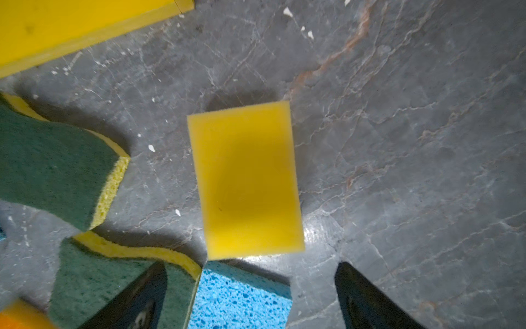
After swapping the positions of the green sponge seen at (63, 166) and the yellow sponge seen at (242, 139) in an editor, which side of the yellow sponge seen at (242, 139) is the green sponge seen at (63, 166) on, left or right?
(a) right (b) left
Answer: (a)
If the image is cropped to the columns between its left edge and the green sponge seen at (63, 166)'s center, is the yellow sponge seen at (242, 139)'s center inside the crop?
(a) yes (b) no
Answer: (b)
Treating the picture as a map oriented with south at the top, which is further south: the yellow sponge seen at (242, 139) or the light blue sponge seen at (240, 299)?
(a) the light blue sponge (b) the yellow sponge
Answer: (b)
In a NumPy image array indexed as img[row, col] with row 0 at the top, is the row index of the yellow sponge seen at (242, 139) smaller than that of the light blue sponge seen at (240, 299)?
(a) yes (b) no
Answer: (a)
